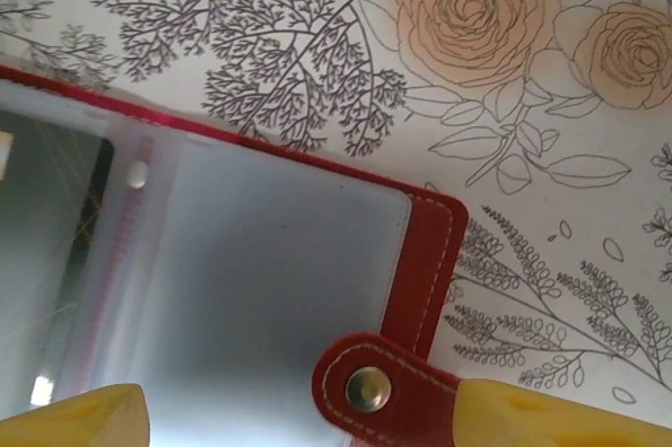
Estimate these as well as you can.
left/right shift for the card holder near (220, 255) (centimeters; use signs: + is right):
-1.9
gripper advance to level with the card holder near (220, 255) (centimeters):
4.0
